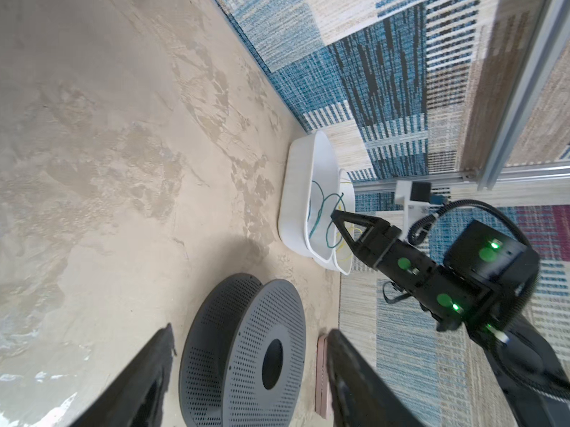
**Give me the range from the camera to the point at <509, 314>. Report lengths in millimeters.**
309 mm.

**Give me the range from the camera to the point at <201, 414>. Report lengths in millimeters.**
286 mm.

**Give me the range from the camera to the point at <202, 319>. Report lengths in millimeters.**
291 mm.

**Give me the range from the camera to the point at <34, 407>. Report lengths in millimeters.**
152 mm.

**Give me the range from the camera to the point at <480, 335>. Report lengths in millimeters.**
323 mm.

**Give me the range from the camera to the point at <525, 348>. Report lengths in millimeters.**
305 mm.

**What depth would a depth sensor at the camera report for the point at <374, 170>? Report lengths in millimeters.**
846 mm.

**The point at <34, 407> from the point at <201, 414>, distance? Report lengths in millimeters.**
183 mm.

